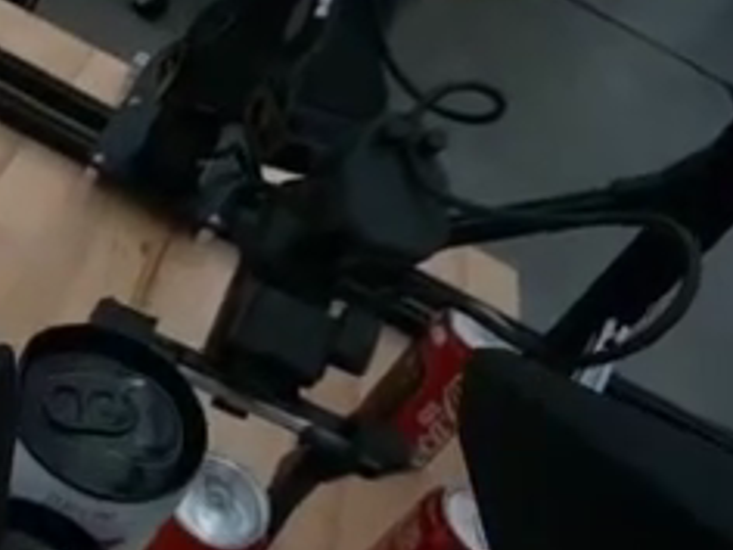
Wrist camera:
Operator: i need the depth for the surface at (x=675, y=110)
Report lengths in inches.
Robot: ~173.7 in
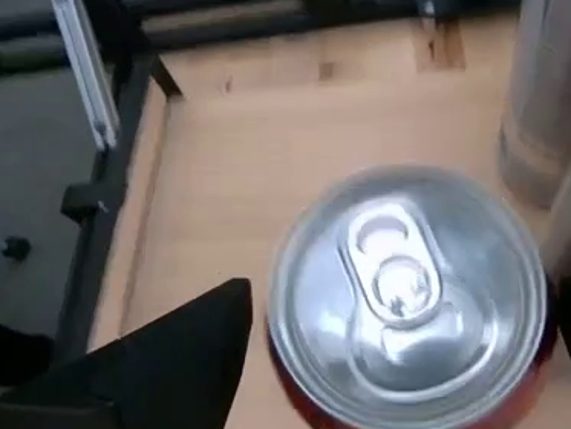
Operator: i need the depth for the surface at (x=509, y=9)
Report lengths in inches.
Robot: ~17.2 in
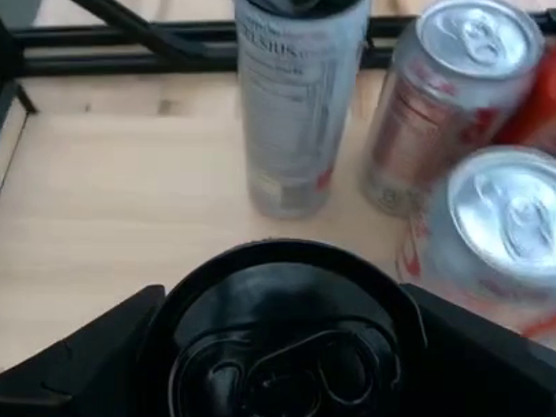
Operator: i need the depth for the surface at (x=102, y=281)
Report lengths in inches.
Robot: ~11.2 in
